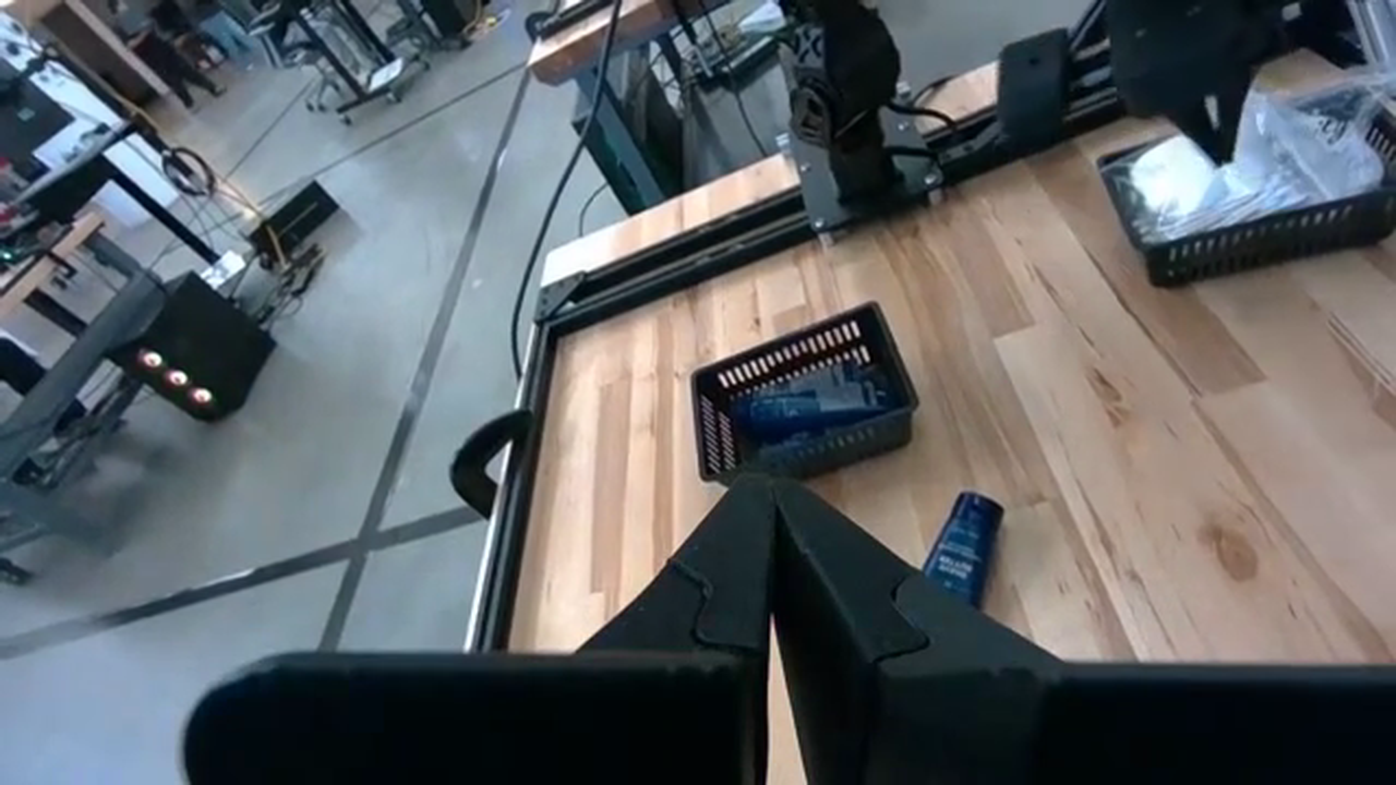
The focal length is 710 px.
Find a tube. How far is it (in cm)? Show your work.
Pixel: (960, 541)
Edge pixels: (940, 530), (992, 557)
Span in the image = √((992 - 940)² + (557 - 530)²) = 59 px
Actual span ≈ 3.3 cm
Depth = focal length × actual span / span in the image = 710 × 3.3 / 59 = 39.7 cm
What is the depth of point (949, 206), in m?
0.654
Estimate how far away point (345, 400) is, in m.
2.898
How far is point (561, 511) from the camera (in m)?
0.616
